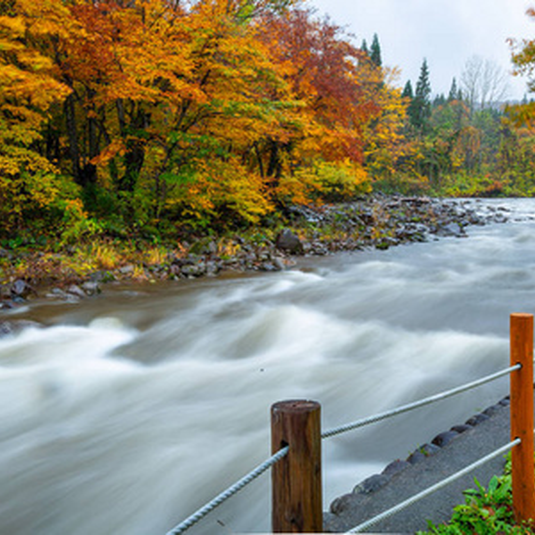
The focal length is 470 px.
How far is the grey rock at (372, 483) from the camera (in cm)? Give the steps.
Edge pixels: (354, 492), (386, 475)
Physical size ≈ 24.2 cm
Apparent size = √((386 - 354)² + (492 - 475)²) = 36 px
Distance = focal length × physical size / apparent size = 470 × 24.2 / 36 = 315.9 cm
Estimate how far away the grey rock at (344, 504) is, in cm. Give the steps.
Edge pixels: (330, 512), (362, 496)
Physical size ≈ 22.7 cm
Apparent size = √((362 - 330)² + (512 - 496)²) = 36 px
Distance = focal length × physical size / apparent size = 470 × 22.7 / 36 = 296.4 cm
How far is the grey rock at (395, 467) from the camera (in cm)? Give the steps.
Edge pixels: (382, 474), (406, 460)
Physical size ≈ 19.3 cm
Apparent size = √((406 - 382)² + (474 - 460)²) = 28 px
Distance = focal length × physical size / apparent size = 470 × 19.3 / 28 = 324.0 cm
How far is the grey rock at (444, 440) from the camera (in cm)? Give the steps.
Edge pixels: (434, 444), (455, 431)
Physical size ≈ 19.7 cm
Apparent size = √((455 - 434)² + (444 - 431)²) = 25 px
Distance = focal length × physical size / apparent size = 470 × 19.7 / 25 = 370.4 cm
